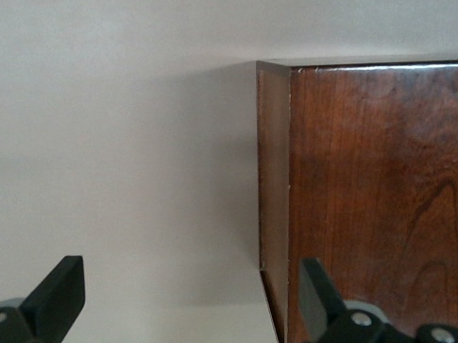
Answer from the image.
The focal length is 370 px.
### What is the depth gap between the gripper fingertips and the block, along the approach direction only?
188 mm

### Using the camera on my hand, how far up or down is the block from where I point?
32 mm up

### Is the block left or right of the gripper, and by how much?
175 mm right

